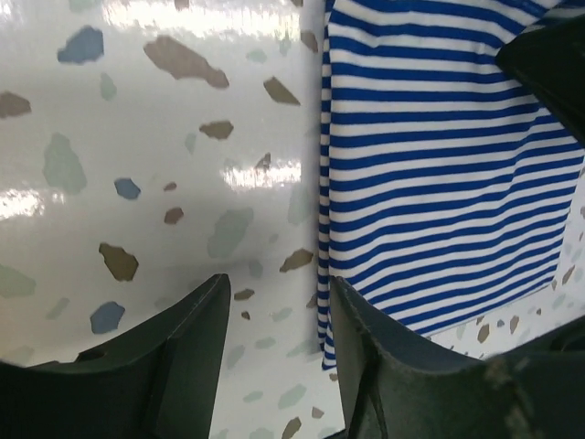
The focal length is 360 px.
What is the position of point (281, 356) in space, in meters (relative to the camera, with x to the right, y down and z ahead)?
(-0.010, 0.075, 0.200)

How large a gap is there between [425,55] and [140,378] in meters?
0.17

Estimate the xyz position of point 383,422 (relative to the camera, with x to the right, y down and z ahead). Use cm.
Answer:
(1.5, 3.5, 6.2)

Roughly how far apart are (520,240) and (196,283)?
0.711 ft

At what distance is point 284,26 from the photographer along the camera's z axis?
0.14m

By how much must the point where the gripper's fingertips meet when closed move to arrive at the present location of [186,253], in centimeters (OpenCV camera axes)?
(-4.0, -1.1, 0.7)

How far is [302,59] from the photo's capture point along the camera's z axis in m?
0.15

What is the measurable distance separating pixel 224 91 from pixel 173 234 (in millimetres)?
62

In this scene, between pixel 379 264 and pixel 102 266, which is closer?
pixel 102 266

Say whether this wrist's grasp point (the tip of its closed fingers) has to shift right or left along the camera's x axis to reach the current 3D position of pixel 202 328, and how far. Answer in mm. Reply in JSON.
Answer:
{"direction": "left", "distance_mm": 19}

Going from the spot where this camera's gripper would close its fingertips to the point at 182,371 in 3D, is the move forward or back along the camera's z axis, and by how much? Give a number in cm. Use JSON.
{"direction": "back", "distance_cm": 6.4}

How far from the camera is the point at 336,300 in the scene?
122 millimetres

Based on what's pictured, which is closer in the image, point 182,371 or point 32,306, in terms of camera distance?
point 182,371

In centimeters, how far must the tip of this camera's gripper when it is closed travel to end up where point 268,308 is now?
4.3

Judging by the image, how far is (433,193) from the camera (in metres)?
0.19

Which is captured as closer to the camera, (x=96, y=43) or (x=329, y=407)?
(x=96, y=43)

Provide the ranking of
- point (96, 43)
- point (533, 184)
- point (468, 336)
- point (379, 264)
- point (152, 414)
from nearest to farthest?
point (152, 414)
point (96, 43)
point (379, 264)
point (533, 184)
point (468, 336)

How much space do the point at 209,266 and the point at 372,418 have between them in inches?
4.30

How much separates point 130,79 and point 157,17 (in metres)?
0.02

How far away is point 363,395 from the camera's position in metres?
0.08

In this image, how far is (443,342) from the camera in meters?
0.27

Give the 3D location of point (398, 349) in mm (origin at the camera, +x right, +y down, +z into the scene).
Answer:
(21, 27, 75)

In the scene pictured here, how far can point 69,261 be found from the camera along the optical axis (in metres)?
0.14

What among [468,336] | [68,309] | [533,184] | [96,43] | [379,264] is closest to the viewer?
[96,43]

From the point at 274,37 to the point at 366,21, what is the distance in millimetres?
39

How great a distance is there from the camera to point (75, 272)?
137 millimetres

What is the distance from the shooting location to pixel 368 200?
0.573 ft
